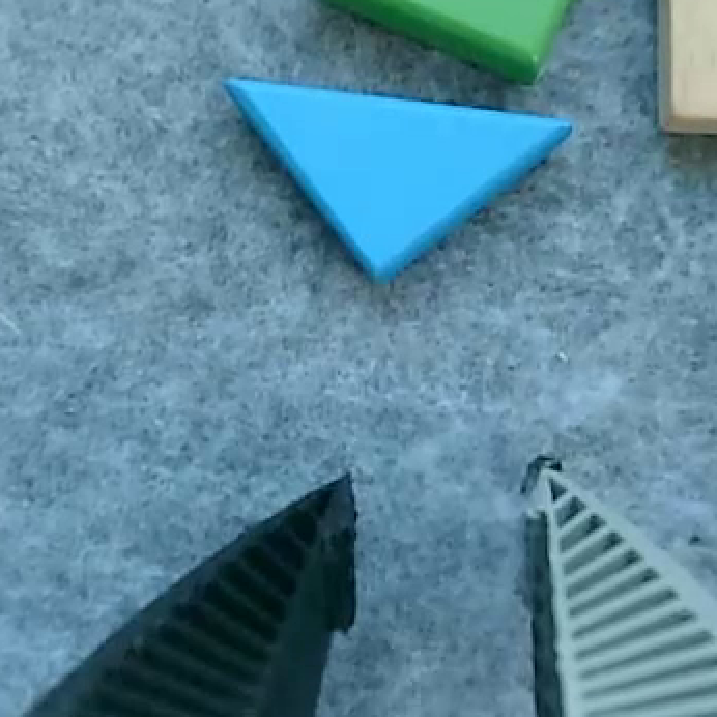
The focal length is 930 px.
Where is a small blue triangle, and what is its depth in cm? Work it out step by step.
Pixel: (396, 170)
Opposite edges: (377, 278), (399, 97)
Size in the image = sqrt((399 - 377)^2 + (278 - 97)^2) = 182 px
Actual size ≈ 2.4 cm
Depth = focal length * actual size / size in the image = 930 * 2.4 / 182 = 12.3 cm
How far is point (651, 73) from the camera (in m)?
0.131
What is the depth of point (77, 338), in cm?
12.8
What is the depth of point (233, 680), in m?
0.090
